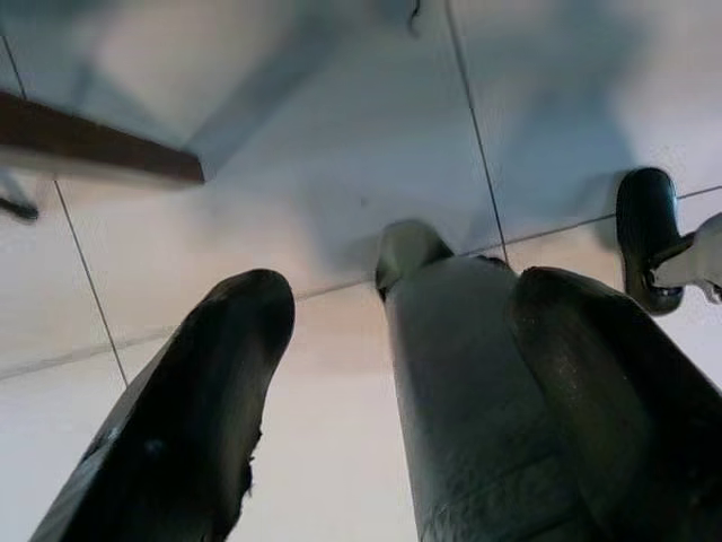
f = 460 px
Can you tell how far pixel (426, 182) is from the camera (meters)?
0.559 m
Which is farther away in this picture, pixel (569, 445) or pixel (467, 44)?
pixel (467, 44)
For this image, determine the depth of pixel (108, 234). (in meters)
0.574 m
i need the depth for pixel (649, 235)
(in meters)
0.539 m
